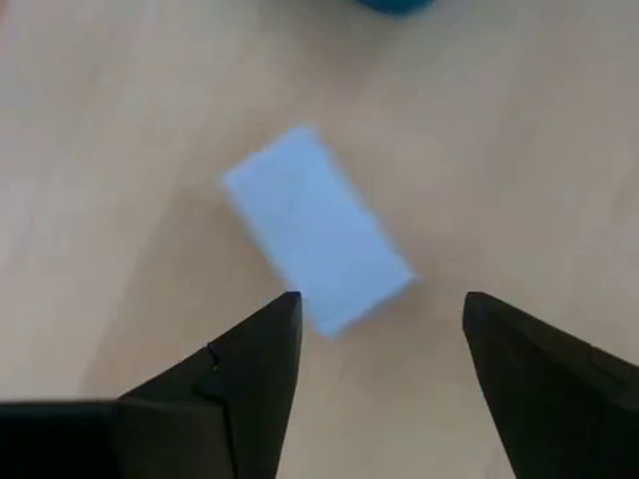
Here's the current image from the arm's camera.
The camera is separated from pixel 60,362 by seventeen centimetres.
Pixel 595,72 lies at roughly fourteen centimetres from the camera.
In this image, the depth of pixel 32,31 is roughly eighteen centimetres.
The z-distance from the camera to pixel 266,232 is fifteen centimetres.
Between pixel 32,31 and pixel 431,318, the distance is nineteen centimetres.
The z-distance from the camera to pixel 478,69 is fifteen centimetres.
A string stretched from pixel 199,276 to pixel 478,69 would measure thirteen centimetres.
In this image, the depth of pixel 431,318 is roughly fifteen centimetres.
